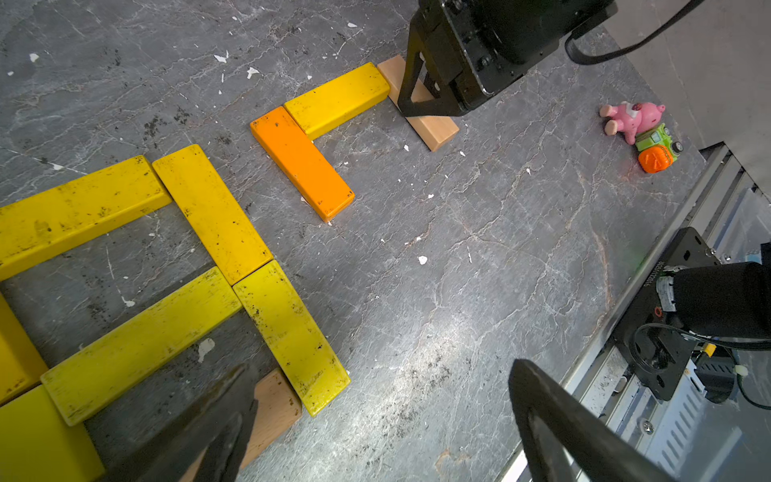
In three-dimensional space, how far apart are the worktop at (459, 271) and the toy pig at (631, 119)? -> My estimate is 30.0 centimeters.
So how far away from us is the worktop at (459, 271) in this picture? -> That's 22.9 centimeters.
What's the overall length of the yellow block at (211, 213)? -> It comes to about 9.0 centimeters.
